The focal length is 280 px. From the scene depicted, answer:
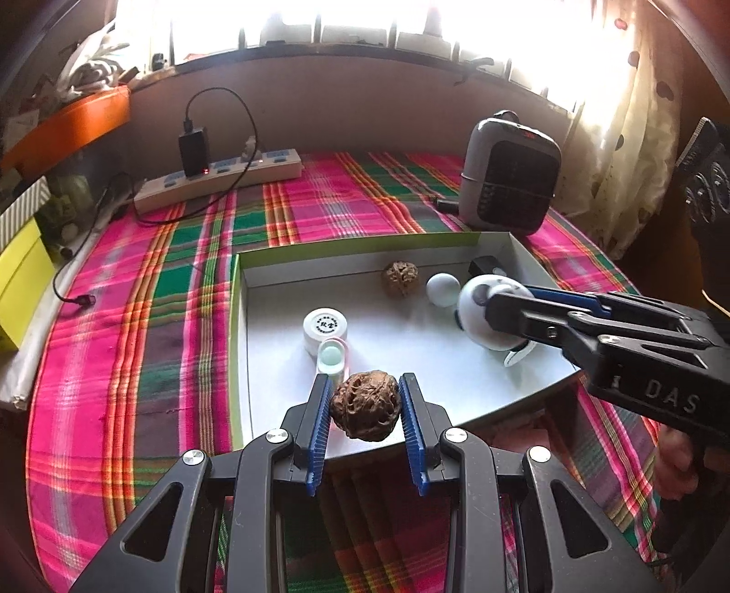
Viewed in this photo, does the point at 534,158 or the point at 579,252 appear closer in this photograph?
the point at 534,158

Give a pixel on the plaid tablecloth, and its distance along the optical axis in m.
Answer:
(137, 329), 0.171 m

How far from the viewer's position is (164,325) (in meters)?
0.18

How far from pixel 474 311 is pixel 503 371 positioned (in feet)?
0.23

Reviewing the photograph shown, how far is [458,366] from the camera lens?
17.6cm

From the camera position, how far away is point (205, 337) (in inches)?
6.95

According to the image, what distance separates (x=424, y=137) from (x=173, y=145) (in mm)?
499

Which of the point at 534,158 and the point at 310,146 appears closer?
the point at 534,158

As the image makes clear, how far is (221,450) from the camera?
12.7 cm

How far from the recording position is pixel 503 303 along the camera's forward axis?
0.12m

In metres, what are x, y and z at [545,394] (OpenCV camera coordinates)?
(0.111, 0.052, 0.142)

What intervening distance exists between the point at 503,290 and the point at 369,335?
0.09m

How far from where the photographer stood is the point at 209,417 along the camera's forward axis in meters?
0.14

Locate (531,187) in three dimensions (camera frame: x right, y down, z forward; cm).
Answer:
(18.4, -13.6, 25.0)

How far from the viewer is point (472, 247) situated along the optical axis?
23.7 centimetres

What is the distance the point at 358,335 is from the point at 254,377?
0.238ft

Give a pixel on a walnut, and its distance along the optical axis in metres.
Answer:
(366, 406), 0.098 metres

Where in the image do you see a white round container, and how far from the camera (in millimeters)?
(325, 329), 165 millimeters

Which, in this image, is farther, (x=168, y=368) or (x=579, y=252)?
(x=579, y=252)

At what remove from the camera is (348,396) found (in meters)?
0.10

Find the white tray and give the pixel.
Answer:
[516, 396]
